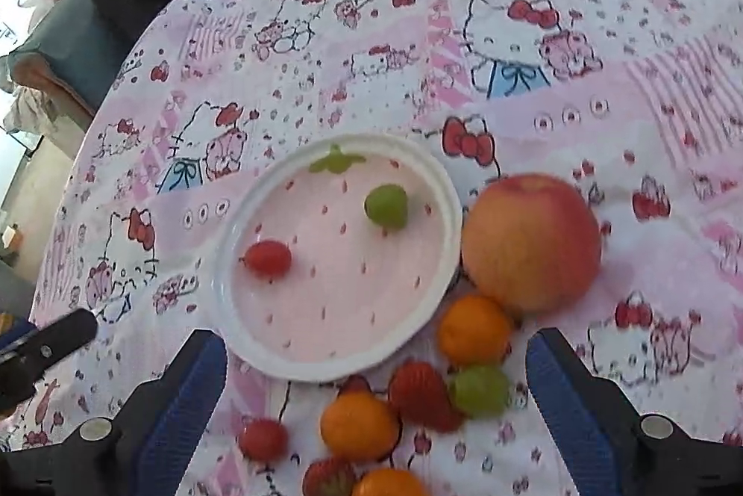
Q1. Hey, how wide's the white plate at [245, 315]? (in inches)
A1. I'd say 7.7 in.

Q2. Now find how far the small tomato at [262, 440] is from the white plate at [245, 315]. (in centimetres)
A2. Just about 10.4 cm.

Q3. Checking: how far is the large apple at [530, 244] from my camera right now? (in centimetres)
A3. Maybe 22.3 cm.

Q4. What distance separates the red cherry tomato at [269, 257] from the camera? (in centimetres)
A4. About 34.1 cm.

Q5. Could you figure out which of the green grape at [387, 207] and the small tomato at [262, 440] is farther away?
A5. I think the green grape.

